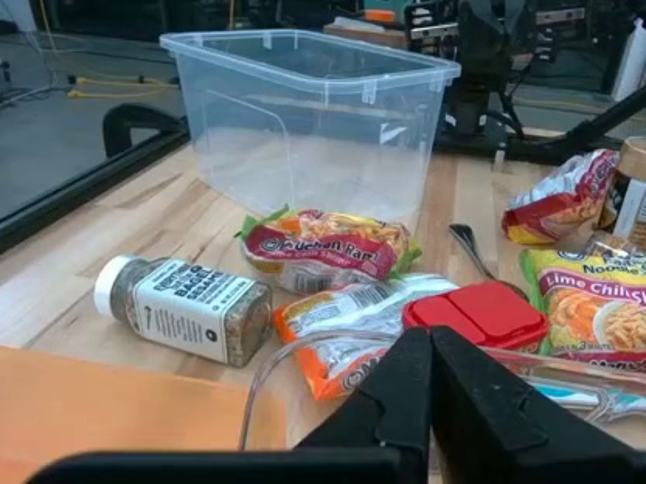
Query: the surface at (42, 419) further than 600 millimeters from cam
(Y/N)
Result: N
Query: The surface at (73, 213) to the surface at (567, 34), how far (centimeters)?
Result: The distance is about 52.0 centimeters.
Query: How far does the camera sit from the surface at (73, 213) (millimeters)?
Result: 515 millimeters or so.
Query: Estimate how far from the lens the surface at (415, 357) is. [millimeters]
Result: Approximately 85 millimeters.
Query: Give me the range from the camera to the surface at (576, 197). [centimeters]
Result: Maybe 41.0 centimeters.
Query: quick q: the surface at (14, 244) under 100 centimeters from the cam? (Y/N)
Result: Y
